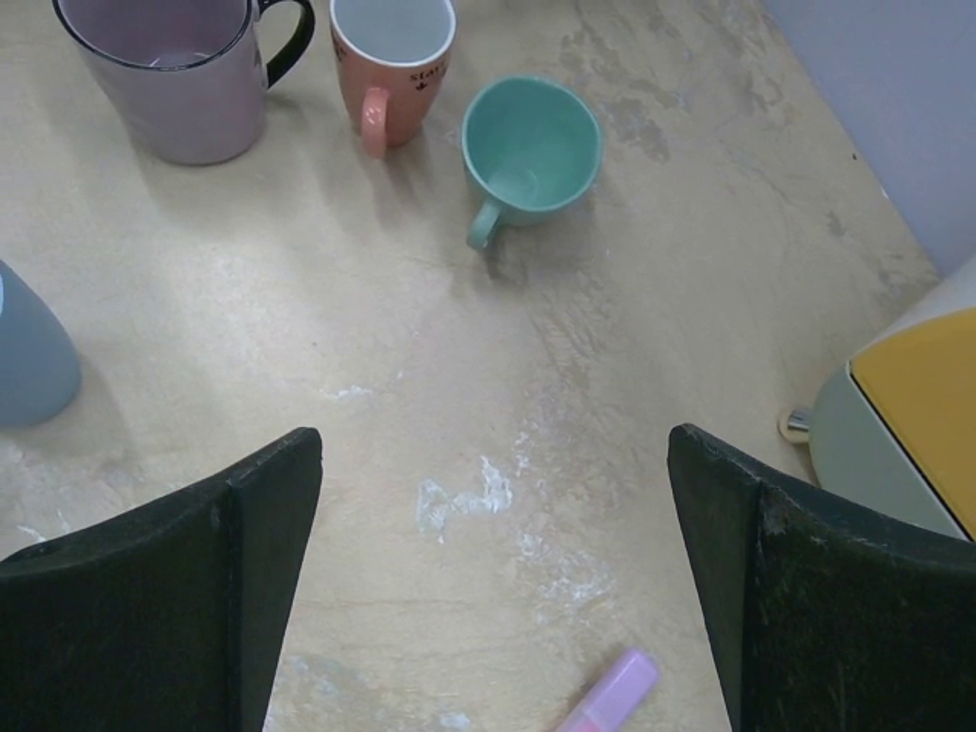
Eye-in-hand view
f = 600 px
If the photo were rotated a quarter turn clockwise, would the black handle end up nearer the top or bottom?

top

Someone behind the camera is looking at the blue cup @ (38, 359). Which way should they turn their head to see the black handle, right or left?

right

Would the claim 'the pale mug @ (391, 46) sits to the left of the blue cup from the camera's view' be accurate?

no

Suppose the picture is drawn on a screen starting at its bottom row. Which shows up first, the blue cup or the pale mug?

the blue cup

